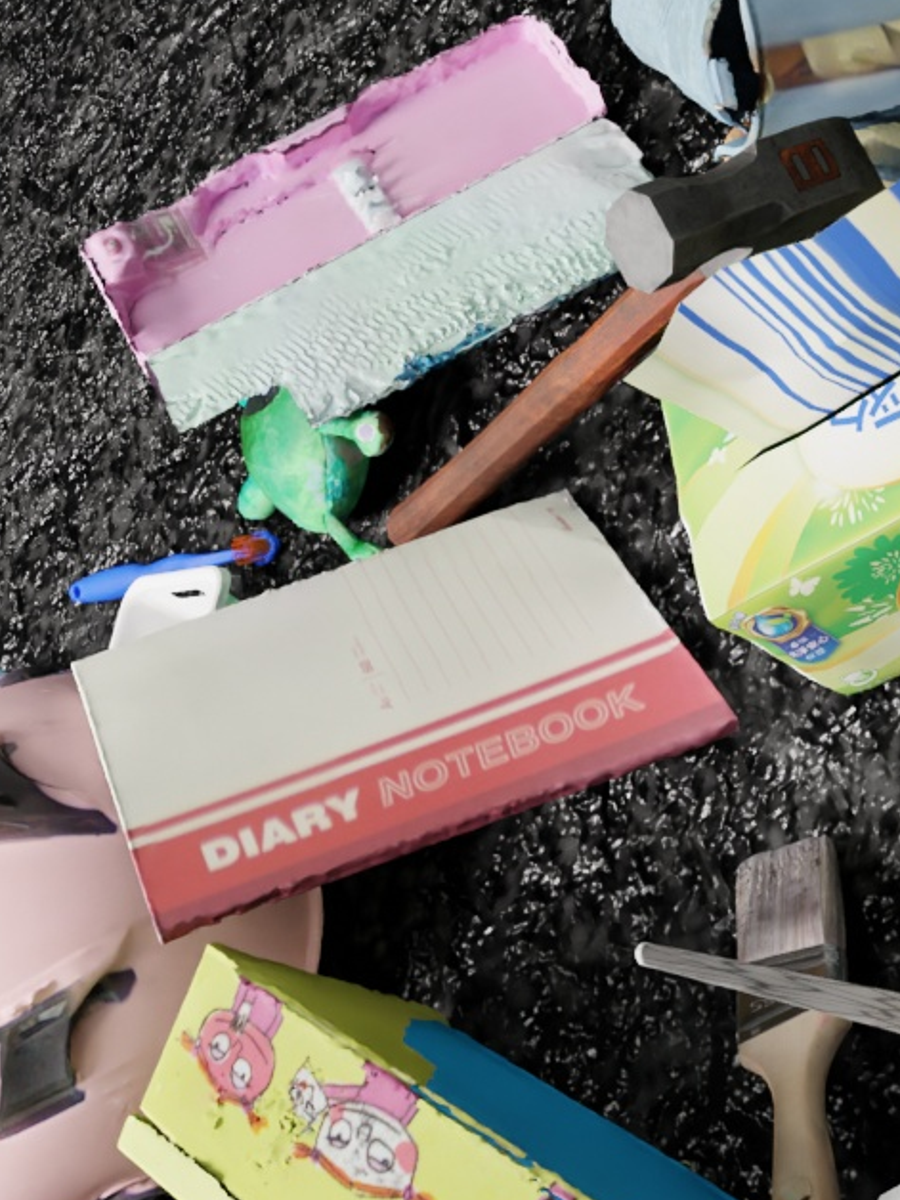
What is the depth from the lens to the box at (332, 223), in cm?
74.5
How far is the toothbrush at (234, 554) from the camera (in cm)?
90.3
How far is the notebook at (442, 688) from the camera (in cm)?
63.5
